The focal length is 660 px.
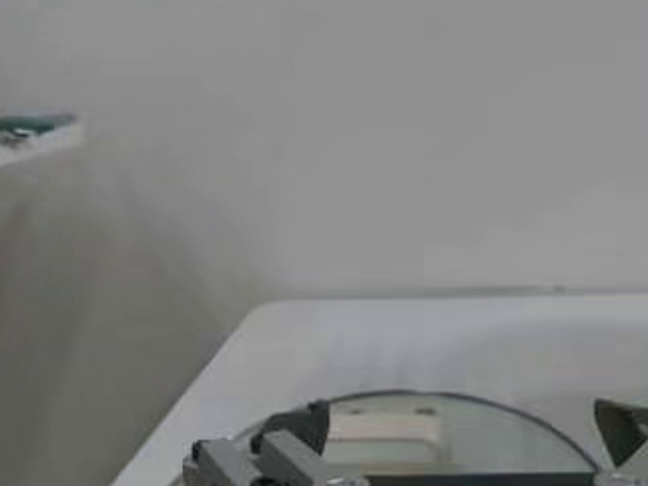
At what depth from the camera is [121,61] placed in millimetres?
695

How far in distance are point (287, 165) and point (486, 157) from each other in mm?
202

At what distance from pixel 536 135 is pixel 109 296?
1.637 feet

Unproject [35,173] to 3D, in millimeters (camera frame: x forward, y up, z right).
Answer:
(754, 73, -301)

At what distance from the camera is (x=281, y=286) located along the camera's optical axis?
73.4 cm

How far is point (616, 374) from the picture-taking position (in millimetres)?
500

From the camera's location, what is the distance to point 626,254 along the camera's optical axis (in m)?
0.64

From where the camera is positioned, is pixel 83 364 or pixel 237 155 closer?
pixel 237 155

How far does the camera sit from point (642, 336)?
0.56m

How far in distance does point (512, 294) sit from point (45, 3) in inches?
21.59

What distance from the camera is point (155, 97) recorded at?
69.9cm

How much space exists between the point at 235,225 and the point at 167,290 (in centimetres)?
11.4

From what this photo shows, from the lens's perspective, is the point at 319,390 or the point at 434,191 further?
the point at 434,191

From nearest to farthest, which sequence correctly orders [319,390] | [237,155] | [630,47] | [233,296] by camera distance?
1. [319,390]
2. [630,47]
3. [237,155]
4. [233,296]

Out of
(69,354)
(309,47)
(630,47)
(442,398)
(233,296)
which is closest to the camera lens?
(442,398)

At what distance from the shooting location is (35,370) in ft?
2.73

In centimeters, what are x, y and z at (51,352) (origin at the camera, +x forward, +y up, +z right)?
(82.1, -12.8, -31.3)

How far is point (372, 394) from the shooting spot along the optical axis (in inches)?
20.31

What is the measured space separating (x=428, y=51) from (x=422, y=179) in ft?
0.41

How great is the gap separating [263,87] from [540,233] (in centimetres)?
31.4

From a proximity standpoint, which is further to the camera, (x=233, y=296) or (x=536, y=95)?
(x=233, y=296)

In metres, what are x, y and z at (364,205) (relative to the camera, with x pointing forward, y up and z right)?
(0.686, 0.038, 0.043)

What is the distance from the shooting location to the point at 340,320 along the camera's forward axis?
2.185 feet
